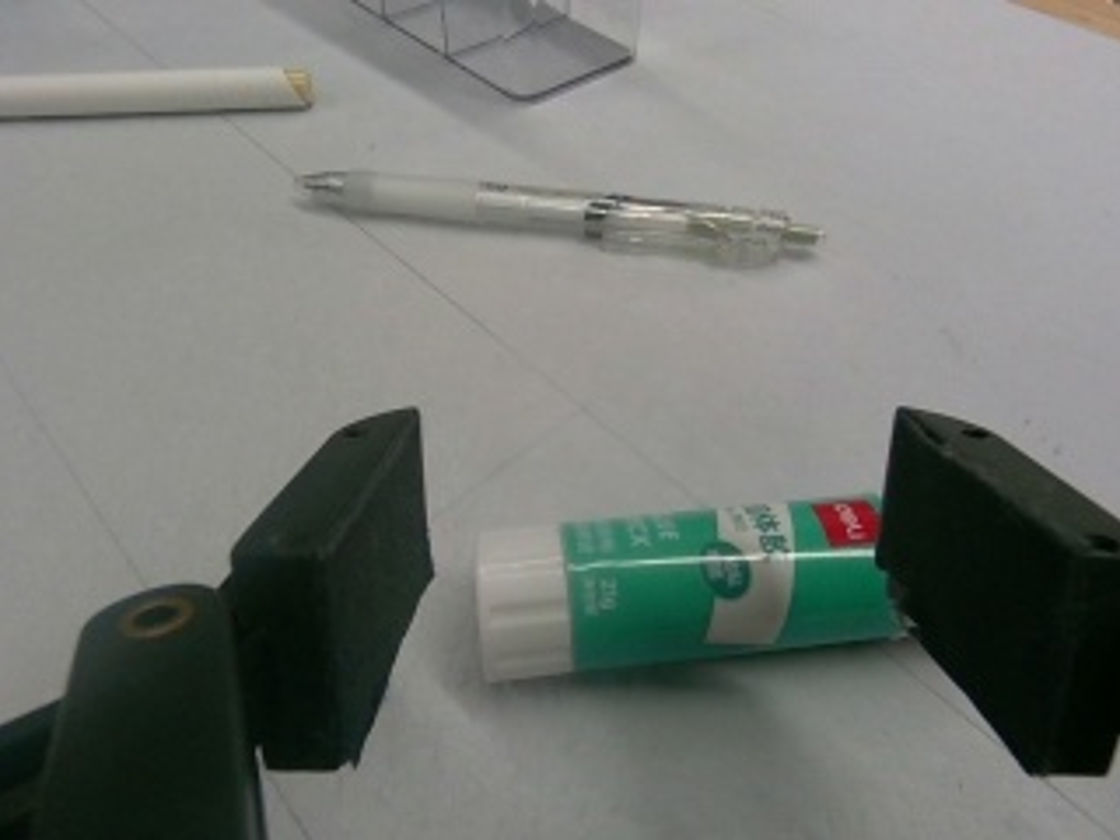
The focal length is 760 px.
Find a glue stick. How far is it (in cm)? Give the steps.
Location: (687, 586)
Endpoints: (679, 513), (694, 660)
Size in the image = sqrt((694 - 679)^2 + (660 - 513)^2) = 148 px
Physical size: about 2.4 cm
Depth = focal length * physical size / size in the image = 760 * 2.4 / 148 = 12.3 cm
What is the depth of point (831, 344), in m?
0.192
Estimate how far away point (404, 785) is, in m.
0.124
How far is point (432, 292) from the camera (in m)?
0.200
